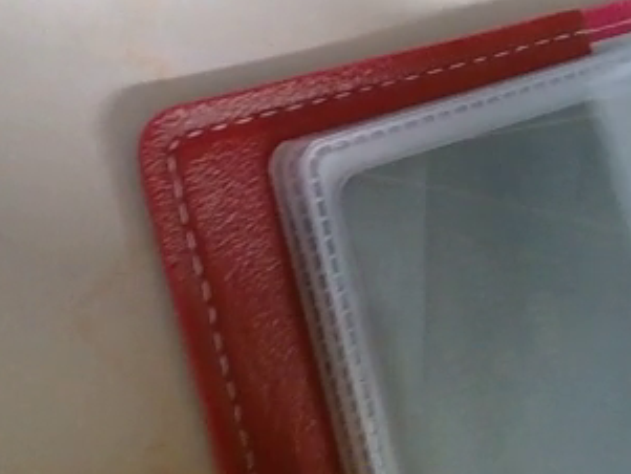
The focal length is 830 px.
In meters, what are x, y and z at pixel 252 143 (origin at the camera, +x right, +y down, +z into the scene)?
(-0.007, -0.011, 0.093)

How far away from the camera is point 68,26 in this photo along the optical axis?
8.6 cm

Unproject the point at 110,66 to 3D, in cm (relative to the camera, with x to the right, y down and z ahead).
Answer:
(-2.2, -1.9, 8.8)

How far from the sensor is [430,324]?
100mm

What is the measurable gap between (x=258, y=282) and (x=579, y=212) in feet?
0.141

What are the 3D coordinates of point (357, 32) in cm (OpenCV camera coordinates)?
(0.5, -2.5, 9.9)

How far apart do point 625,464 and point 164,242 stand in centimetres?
6.9

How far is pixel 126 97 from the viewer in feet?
0.292

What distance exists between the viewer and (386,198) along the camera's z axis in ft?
0.316

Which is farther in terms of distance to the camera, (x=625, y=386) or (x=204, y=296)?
(x=625, y=386)

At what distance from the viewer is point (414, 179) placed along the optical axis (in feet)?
0.320

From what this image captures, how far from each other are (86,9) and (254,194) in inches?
1.07

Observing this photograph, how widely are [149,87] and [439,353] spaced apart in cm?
4.7

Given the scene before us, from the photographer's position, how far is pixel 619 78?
0.355 feet

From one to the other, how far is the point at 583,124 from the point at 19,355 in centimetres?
7.4

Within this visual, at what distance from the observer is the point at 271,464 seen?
0.097 meters

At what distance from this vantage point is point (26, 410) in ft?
0.291

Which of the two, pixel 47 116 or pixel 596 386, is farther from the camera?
pixel 596 386

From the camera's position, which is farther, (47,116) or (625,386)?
(625,386)

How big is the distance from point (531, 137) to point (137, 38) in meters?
0.049

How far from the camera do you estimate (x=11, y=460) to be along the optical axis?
0.089m
